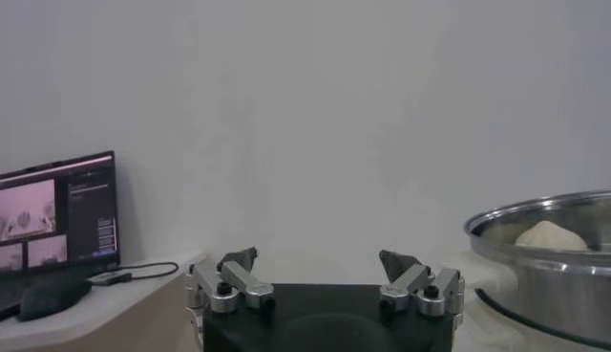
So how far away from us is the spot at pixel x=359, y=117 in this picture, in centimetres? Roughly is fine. 65 cm.
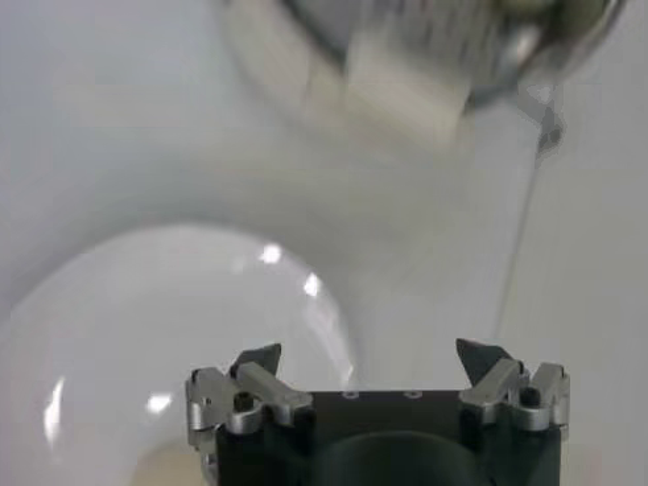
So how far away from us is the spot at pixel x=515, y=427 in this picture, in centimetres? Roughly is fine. 14 cm.
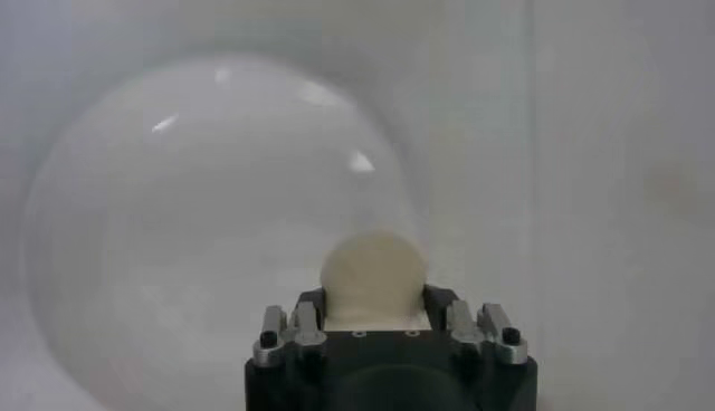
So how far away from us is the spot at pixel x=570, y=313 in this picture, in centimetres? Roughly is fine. 41 cm.
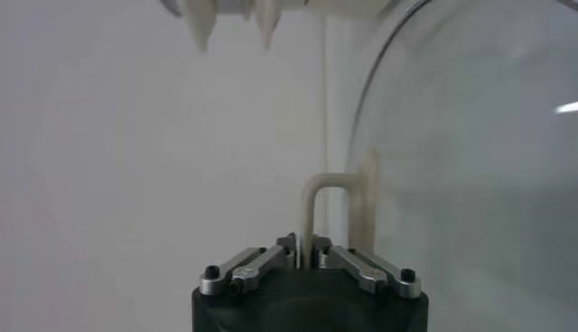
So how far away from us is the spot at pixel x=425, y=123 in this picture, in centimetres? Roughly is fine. 25 cm.
